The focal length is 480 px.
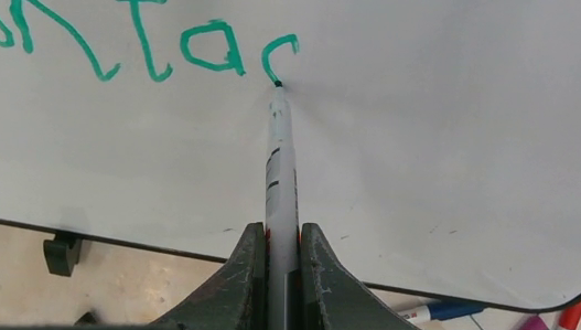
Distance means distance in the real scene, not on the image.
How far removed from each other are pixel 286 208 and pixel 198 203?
4.84 inches

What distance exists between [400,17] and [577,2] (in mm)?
54

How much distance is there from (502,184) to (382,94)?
0.258 ft

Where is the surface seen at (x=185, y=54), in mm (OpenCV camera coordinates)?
(-39, -41, 178)

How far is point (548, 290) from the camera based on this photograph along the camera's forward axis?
0.285m

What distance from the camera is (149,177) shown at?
24.0 cm

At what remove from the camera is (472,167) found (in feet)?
0.684

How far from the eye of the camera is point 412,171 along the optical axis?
215mm

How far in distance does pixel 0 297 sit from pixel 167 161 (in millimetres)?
172

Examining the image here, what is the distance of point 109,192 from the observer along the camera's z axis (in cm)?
25.3

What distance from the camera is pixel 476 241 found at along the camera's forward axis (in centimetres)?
25.3

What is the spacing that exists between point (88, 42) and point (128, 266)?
0.175 meters

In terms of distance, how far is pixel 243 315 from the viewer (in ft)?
0.248

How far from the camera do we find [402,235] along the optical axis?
0.256m

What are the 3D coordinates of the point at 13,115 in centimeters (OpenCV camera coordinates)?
(-12.3, -2.2, 21.4)

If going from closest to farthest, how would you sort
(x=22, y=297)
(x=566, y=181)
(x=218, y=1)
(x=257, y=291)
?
(x=257, y=291) < (x=218, y=1) < (x=566, y=181) < (x=22, y=297)

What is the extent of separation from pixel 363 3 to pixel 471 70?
47 mm

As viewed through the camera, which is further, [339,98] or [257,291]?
[339,98]

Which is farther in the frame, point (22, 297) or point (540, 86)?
point (22, 297)

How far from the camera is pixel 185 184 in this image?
0.790 ft

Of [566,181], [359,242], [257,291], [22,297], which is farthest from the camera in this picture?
[22,297]

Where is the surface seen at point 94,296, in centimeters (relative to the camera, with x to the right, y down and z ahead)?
(-12.7, 8.5, 30.9)

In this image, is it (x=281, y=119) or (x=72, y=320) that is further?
(x=72, y=320)
